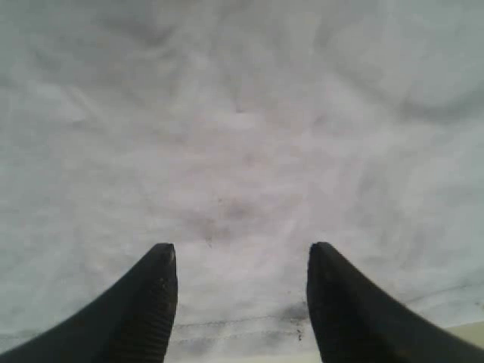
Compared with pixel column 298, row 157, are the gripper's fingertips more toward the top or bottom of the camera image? Bottom.
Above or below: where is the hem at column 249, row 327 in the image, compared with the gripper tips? Below.
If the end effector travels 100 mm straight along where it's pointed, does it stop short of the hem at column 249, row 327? No.
